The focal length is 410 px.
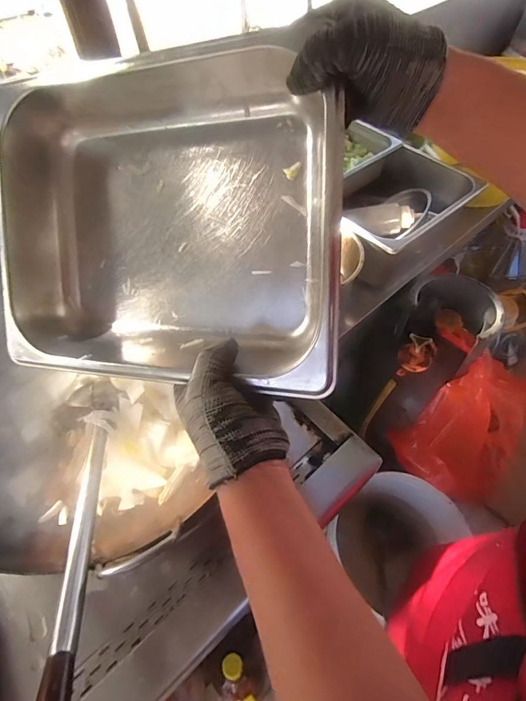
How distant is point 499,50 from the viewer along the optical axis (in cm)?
159.7

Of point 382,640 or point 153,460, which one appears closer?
point 382,640

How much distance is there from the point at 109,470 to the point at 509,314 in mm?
1116

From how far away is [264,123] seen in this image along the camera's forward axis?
0.333m

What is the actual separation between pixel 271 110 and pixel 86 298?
0.865ft

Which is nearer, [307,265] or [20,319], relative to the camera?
[307,265]

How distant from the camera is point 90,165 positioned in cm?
39.3

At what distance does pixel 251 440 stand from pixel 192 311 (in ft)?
0.505

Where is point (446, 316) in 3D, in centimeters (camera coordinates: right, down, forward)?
(40.0, -7.9, 88.7)

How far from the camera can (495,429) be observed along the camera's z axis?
1058 millimetres

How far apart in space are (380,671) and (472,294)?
2.658ft

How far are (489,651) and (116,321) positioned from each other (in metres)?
0.479

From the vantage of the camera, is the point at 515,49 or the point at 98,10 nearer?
the point at 98,10

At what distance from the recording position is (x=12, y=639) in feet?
1.935

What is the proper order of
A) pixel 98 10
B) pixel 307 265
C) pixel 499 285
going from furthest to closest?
pixel 499 285
pixel 98 10
pixel 307 265

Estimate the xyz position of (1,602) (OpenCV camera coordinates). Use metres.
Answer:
(-0.362, 0.344, 0.591)

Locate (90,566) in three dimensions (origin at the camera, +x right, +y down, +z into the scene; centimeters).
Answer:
(-18.1, 22.3, 44.5)

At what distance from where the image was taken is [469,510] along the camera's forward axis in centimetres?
134.4

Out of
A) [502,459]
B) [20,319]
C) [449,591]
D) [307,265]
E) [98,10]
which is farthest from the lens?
[502,459]

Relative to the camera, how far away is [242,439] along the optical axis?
29.3cm

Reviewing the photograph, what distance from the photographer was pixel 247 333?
37.2 centimetres

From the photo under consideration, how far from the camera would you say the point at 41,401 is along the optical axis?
0.657 metres
